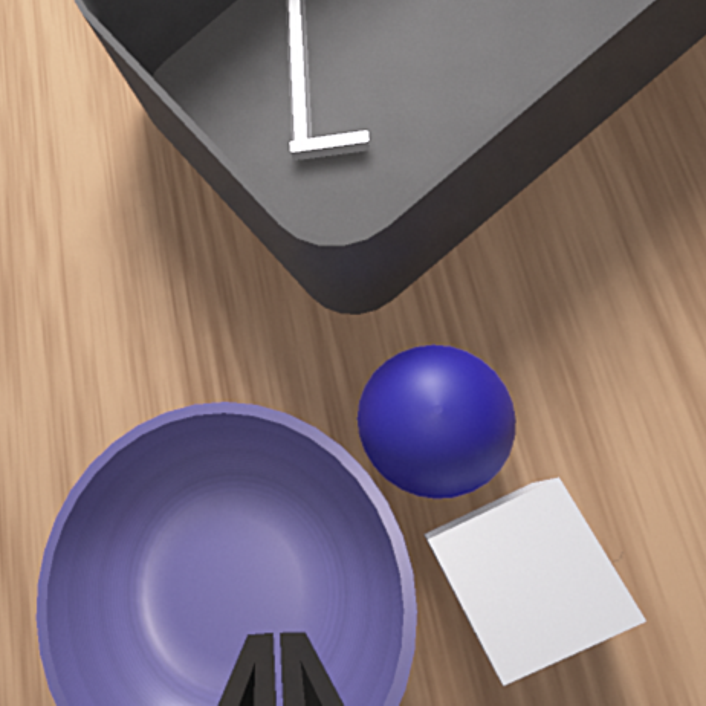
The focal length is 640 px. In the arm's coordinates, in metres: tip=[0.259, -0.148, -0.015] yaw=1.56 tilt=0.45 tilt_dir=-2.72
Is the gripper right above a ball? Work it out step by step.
Ball: at (436, 422)
Going straight down, the gripper lands at: (330, 595)
Error right in the image ~ 0.031 m
Error up in the image ~ 0.040 m
Image right, in the arm's axes = (cos(yaw), sin(yaw)) = (cos(1.56), sin(1.56)) = (0.011, 1.000)
Image up, in the arm's axes = (-sin(yaw), cos(yaw)) = (-1.000, 0.011)
Move = error right * image right + error up * image up = 0.031 * (0.011, 1.000) + 0.040 * (-1.000, 0.011) = (-0.040, 0.031) m
Target = tip + move = (0.259, -0.148) + (-0.040, 0.031) = (0.219, -0.117) m
Distance to move = sqrt((-0.040)**2 + 0.031**2) = 0.051 m
Lined up (within 0.02 m)? 0.051 >= 0.02, so no
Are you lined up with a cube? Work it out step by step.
Cube: at (532, 579)
Going straight down, the gripper lands at: (330, 595)
Error right in the image ~ 0.048 m
Error up in the image ~ 0.006 m
Image right, in the arm's axes = (cos(yaw), sin(yaw)) = (cos(1.56), sin(1.56)) = (0.011, 1.000)
Image up, in the arm's axes = (-sin(yaw), cos(yaw)) = (-1.000, 0.011)
Move = error right * image right + error up * image up = 0.048 * (0.011, 1.000) + 0.006 * (-1.000, 0.011) = (-0.005, 0.048) m
Target = tip + move = (0.259, -0.148) + (-0.005, 0.048) = (0.254, -0.100) m
Distance to move = sqrt((-0.005)**2 + 0.048**2) = 0.048 m
Lined up (within 0.02 m)? 0.048 >= 0.02, so no
